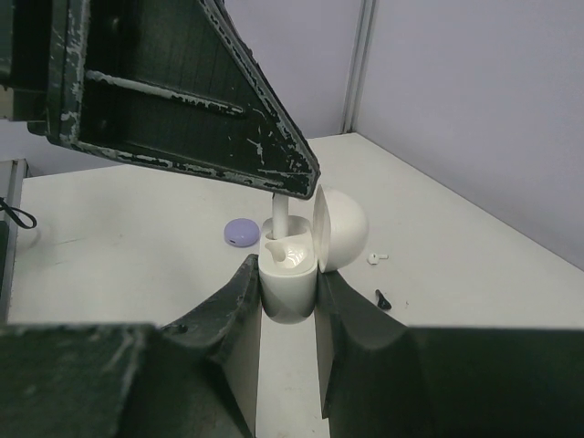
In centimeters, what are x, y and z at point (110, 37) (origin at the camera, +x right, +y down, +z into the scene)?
(-5.4, -5.4, 10.3)

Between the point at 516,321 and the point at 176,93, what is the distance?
0.465 meters

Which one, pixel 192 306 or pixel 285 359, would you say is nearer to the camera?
pixel 285 359

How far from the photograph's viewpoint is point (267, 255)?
123mm

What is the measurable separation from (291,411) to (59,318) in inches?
10.21

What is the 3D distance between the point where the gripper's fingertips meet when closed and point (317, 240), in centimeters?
2.5

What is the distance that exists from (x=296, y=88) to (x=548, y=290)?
63.5cm

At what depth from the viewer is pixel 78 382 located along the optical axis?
31 mm

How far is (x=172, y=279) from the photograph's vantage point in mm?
428

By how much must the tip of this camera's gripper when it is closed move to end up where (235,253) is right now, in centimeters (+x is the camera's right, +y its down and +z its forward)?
(-7.6, 2.5, 33.0)

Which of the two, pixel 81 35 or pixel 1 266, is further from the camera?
pixel 1 266

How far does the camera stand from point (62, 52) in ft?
0.319

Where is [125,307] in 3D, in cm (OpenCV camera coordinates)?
(-18.5, 9.5, 38.8)

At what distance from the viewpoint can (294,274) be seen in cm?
11.4

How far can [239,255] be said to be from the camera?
475 mm

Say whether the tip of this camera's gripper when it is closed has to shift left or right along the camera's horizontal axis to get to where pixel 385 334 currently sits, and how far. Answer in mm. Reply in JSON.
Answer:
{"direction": "right", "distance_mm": 20}

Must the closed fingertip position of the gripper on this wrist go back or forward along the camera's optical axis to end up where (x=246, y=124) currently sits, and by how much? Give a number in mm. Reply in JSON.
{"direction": "back", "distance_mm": 32}

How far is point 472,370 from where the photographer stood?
0.104ft

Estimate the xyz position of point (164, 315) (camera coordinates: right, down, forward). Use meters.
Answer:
(-0.140, 0.102, 0.386)

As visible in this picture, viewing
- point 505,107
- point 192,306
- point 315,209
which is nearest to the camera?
point 315,209

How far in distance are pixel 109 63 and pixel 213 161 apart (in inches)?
1.65

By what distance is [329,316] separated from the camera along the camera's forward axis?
0.089m

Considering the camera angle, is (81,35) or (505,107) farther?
(505,107)

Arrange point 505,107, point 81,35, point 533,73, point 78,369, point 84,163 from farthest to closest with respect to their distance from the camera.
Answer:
point 84,163
point 505,107
point 533,73
point 81,35
point 78,369

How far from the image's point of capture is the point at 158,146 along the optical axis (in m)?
0.116

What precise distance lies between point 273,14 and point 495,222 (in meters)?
0.579

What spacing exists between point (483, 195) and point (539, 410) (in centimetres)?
71.7
